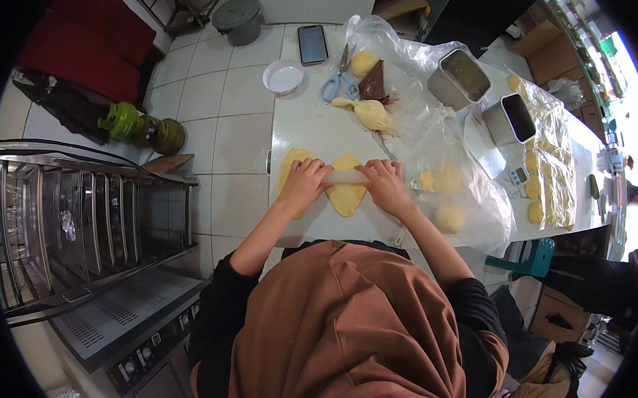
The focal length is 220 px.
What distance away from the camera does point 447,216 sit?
1.443 feet

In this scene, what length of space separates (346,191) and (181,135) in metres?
1.329

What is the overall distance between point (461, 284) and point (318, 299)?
285mm

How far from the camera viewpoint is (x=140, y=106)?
4.231ft

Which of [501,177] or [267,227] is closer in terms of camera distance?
[267,227]

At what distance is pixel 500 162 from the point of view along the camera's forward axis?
47.0 cm

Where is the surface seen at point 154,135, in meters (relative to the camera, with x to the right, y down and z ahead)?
(-1.047, -0.410, 1.074)

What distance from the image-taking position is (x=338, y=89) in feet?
1.615

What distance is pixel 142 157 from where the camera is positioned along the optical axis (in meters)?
1.364

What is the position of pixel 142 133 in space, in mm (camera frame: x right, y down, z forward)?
(-1178, -445, 1078)

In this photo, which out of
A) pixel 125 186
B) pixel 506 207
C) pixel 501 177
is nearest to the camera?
pixel 506 207

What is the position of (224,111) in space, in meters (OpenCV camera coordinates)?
(-0.656, -0.611, 1.349)

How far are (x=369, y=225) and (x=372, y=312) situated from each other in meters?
0.330

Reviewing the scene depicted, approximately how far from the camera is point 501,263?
1205mm

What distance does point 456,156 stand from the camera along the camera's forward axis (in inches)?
17.96

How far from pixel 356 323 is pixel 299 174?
31.4 centimetres

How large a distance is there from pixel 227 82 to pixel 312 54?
3.908 ft

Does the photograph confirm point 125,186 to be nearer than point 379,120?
No

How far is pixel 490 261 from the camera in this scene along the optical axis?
1.248 m

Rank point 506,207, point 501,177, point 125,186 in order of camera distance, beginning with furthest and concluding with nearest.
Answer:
point 125,186 > point 501,177 > point 506,207

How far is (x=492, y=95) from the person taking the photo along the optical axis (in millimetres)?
488

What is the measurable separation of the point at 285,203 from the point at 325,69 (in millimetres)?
349
